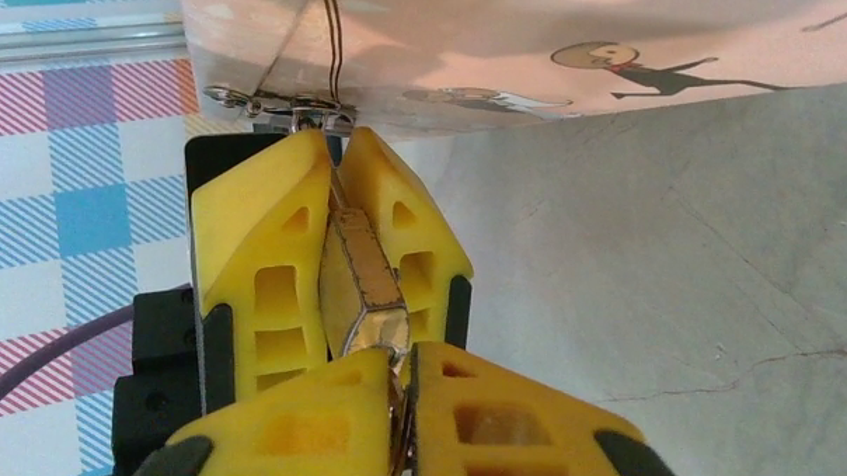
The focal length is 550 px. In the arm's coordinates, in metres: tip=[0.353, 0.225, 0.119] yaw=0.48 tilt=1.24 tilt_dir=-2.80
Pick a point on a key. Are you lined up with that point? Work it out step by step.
Key: pixel (396, 360)
Where the gripper would land if lowered straight down: (840, 267)
Offset right in the image ≈ 0.003 m
Offset up in the image ≈ 0.006 m, ignoring height (the point only appears below the landing spot because of the viewpoint)
Image right, in the arm's axes = (cos(yaw), sin(yaw)) = (cos(0.48), sin(0.48)) = (0.887, 0.462)
Image up, in the arm's axes = (-sin(yaw), cos(yaw)) = (-0.462, 0.887)
Move = offset right × image right + offset up × image up = 0.003 × (0.887, 0.462) + 0.006 × (-0.462, 0.887) = (0.000, 0.007) m
Target = tip + move = (0.353, 0.225) + (0.000, 0.007) = (0.353, 0.232) m
Length of the move = √(0.000² + 0.007²) = 0.007 m
Lined up (within 0.02 m)? 0.007 < 0.02, so yes
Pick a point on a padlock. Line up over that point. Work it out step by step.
Padlock: pixel (366, 281)
Where the gripper would land if lowered straight down: (840, 267)
Offset right in the image ≈ -0.010 m
Offset up in the image ≈ 0.014 m, ignoring height (the point only appears below the landing spot because of the viewpoint)
Image right, in the arm's axes = (cos(yaw), sin(yaw)) = (cos(0.48), sin(0.48)) = (0.887, 0.462)
Image up, in the arm's axes = (-sin(yaw), cos(yaw)) = (-0.462, 0.887)
Move = offset right × image right + offset up × image up = -0.010 × (0.887, 0.462) + 0.014 × (-0.462, 0.887) = (-0.015, 0.008) m
Target = tip + move = (0.353, 0.225) + (-0.015, 0.008) = (0.338, 0.233) m
Length of the move = √((-0.015)² + 0.008²) = 0.017 m
Lined up already (within 0.02 m)? 0.017 < 0.02, so yes
